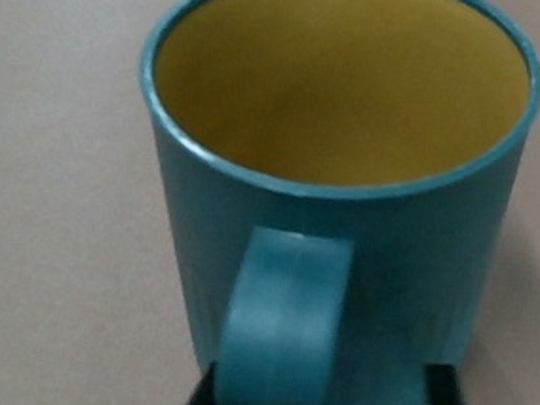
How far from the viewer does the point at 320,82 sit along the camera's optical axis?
0.634ft

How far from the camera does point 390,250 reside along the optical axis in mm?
129

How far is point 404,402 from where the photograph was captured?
0.566 ft

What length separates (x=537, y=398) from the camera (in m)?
0.20

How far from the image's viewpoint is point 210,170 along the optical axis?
127mm

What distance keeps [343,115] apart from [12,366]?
4.32 inches

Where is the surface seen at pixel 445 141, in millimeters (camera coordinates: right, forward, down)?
(46, 188, -16)

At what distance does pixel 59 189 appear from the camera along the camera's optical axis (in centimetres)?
25.8

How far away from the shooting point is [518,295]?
0.22 meters

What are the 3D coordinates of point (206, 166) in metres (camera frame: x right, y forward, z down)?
(-0.010, 0.127, -0.006)

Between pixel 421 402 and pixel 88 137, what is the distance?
15.9 cm

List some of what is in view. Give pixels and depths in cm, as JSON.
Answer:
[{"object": "handle", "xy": [282, 381], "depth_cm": 11.4}]

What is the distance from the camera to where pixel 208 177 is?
12.9 cm

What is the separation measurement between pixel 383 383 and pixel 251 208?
0.191ft

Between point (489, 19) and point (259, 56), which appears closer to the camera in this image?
point (489, 19)

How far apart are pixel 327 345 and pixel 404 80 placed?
0.10 metres

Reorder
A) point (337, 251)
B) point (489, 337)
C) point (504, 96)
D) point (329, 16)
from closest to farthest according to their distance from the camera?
point (337, 251) → point (504, 96) → point (329, 16) → point (489, 337)

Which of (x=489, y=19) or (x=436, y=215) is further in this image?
(x=489, y=19)
